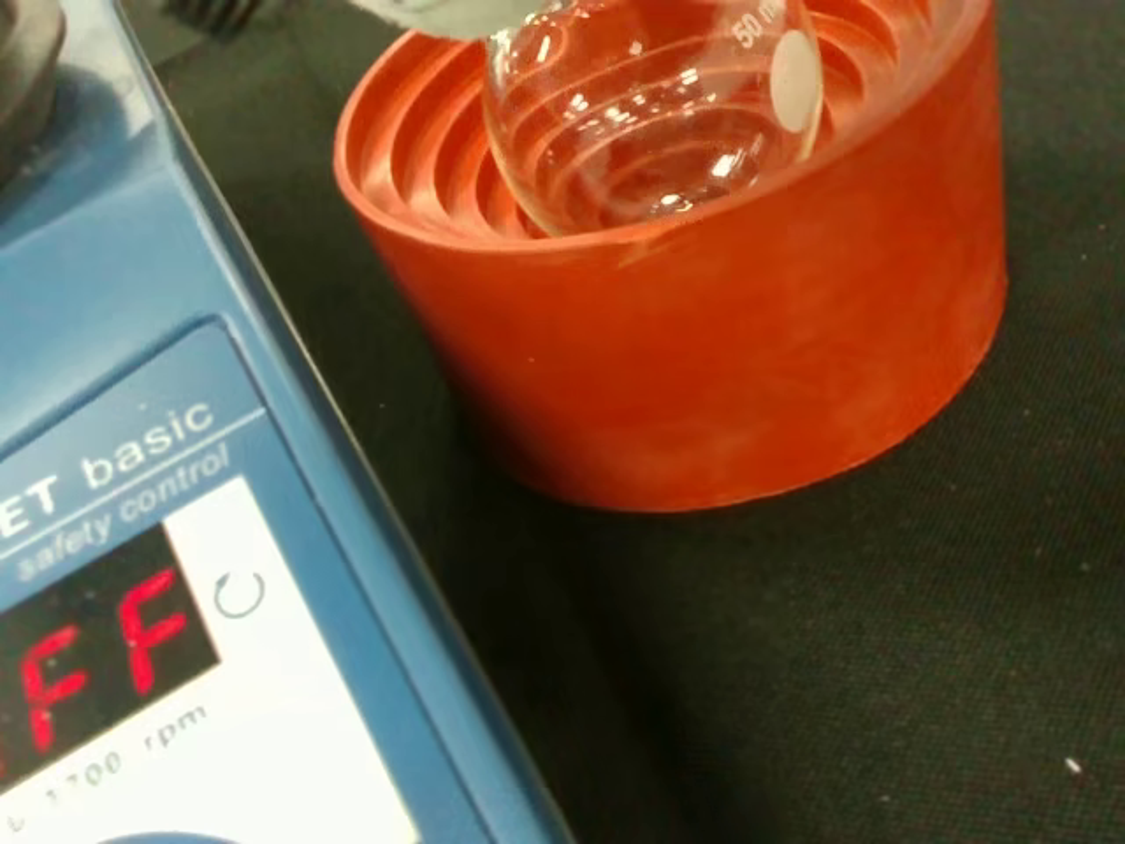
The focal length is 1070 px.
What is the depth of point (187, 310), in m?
0.116
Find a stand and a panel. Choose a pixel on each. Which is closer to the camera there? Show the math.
Stand: pixel (704, 299), depth ≈ 12.5 cm
Panel: pixel (106, 653), depth ≈ 9.7 cm
Comparison: 9.7 < 12.5
Closer: panel
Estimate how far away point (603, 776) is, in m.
0.128
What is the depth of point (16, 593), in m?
0.102
